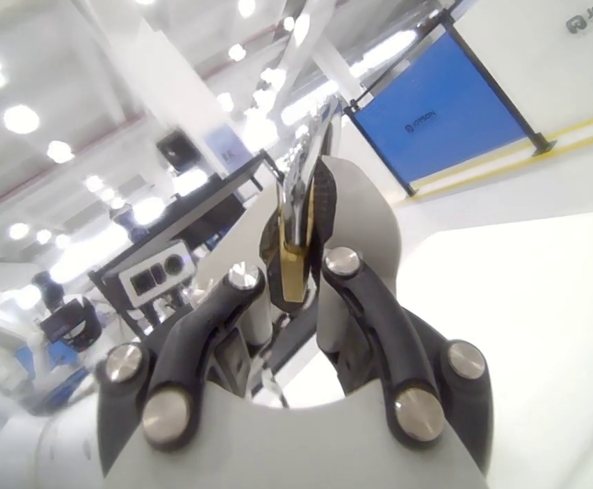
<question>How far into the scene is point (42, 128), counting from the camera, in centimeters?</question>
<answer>344 centimetres</answer>
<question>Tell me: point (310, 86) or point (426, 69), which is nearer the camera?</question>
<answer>Point (426, 69)</answer>
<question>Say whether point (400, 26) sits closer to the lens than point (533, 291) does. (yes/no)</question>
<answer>No</answer>
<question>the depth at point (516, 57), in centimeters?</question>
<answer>185 centimetres</answer>
